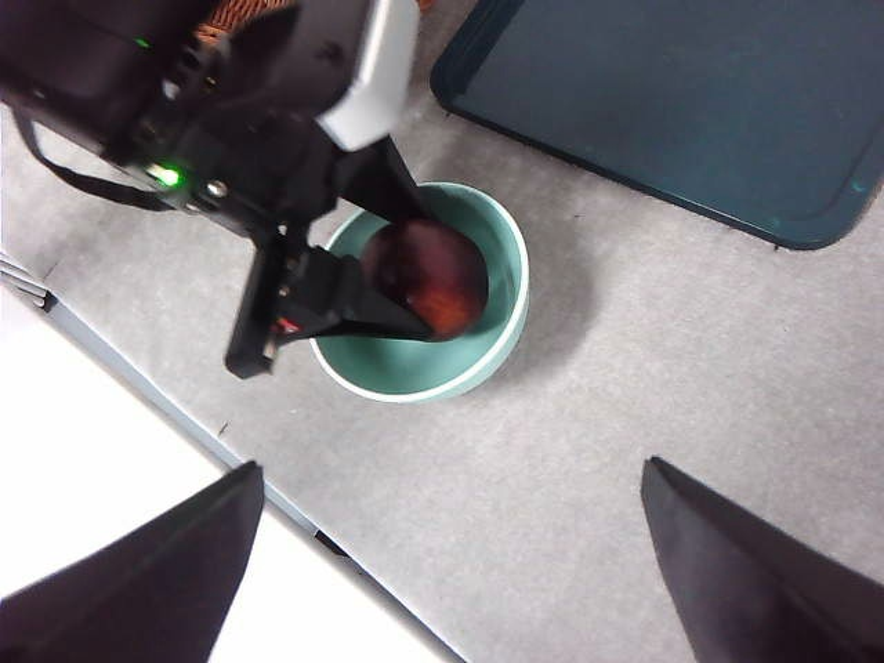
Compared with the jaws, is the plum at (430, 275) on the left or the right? left
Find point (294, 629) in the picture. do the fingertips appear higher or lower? higher
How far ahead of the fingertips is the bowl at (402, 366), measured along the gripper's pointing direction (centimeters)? 20.6 cm
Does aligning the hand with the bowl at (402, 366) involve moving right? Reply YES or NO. NO
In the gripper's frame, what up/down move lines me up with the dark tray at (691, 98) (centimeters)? up 6.6 cm
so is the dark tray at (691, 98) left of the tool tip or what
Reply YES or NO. NO
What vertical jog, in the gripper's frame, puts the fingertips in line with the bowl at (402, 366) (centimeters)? down 7.0 cm
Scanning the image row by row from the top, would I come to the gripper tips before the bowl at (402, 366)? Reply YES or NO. NO
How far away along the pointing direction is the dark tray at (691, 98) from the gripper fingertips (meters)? 0.271 m
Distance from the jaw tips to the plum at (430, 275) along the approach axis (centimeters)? 17.7 cm
